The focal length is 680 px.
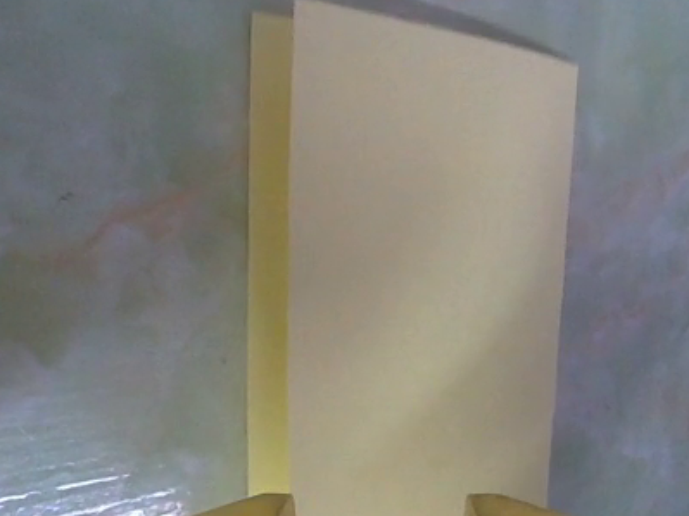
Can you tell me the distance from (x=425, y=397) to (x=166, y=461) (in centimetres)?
6.5

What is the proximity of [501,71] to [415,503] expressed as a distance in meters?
0.111

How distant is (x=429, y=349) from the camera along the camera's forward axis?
0.166 metres

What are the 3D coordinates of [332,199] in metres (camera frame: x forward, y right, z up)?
(0.145, -0.002, 0.012)

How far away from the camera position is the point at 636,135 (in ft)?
0.684

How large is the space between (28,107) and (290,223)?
5.3 cm

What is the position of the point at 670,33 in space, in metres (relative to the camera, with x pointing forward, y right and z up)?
(0.211, 0.104, 0.071)

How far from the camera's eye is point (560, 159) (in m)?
0.187

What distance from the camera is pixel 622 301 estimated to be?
21.8 centimetres

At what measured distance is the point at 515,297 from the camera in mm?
183

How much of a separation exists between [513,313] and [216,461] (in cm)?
8.9

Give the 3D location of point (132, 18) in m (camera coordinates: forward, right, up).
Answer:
(0.118, -0.036, 0.041)

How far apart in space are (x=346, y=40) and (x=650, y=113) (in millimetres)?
118

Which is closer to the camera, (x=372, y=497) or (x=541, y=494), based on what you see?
(x=372, y=497)

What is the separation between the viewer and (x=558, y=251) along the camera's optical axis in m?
0.192

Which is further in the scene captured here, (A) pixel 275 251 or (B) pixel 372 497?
(B) pixel 372 497

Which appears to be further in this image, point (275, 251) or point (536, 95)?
point (536, 95)

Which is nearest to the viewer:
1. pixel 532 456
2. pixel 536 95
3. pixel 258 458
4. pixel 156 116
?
pixel 156 116

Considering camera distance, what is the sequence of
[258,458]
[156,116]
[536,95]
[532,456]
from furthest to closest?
[532,456] → [536,95] → [258,458] → [156,116]

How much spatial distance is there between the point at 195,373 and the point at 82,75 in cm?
5.9

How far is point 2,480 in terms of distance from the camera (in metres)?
0.117

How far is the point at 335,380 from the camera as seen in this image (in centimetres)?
15.2

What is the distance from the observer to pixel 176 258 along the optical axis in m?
0.129
